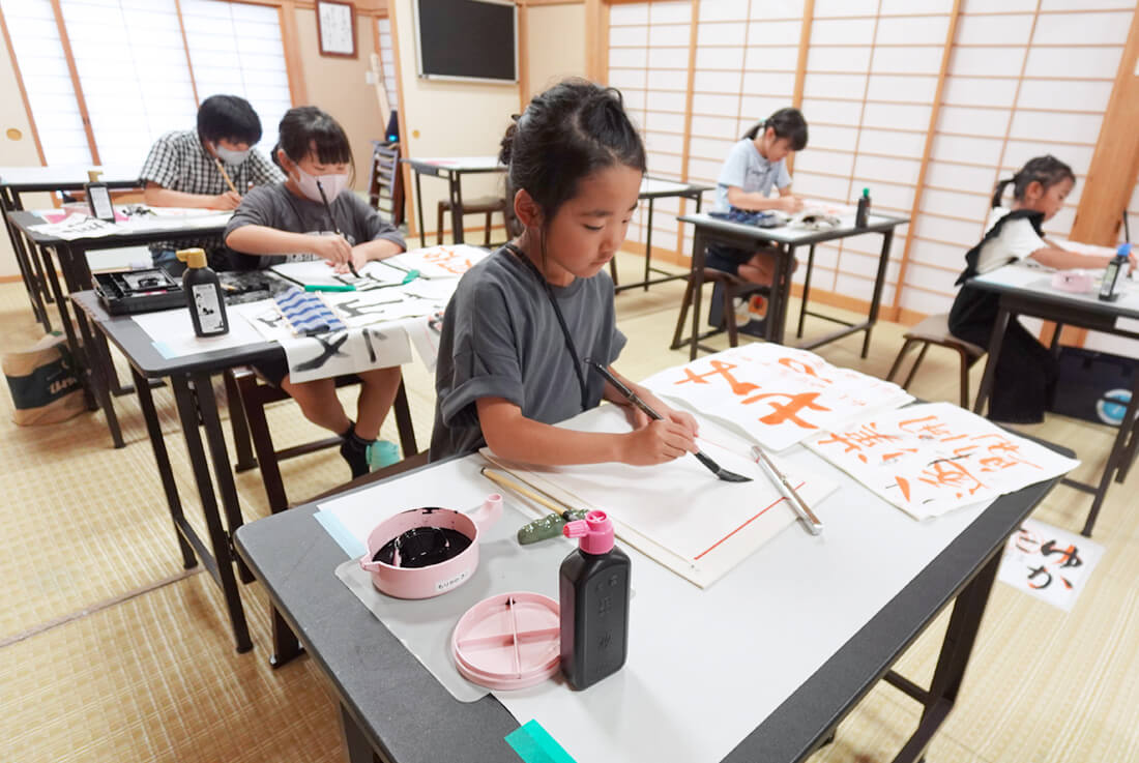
1. camera to the paper with handwritten hiragana at [936, 458] distance pls
Roughly is fine.
0.9 m
2. Which one is farther, camera-wise: the child wearing white face mask at [323, 239] or the black ink bottle at [592, 603]?
the child wearing white face mask
3. Quick one: depth of the point at [1079, 409]? Roughly is fine.
2.2 m
4. What is the Euclidean distance between the paper with handwritten hiragana at [936, 458] and the black ink bottle at [592, 603]? Roughly is fine.
0.5 m
5. Depth-wise, how much farther is the point at [105, 593] than the point at [192, 404]? Roughly is fine.
0.3 m
6. How far is the point at [192, 404] from the child wearing white face mask at [323, 239]? Roughly is fine.
0.5 m
7. How far does the point at [993, 644] sit from the point at [1079, 409]? Roughly is fine.
1.2 m
8. From the camera's point of view, is the point at [993, 644] more than 0.8 m away? (yes/no)
yes
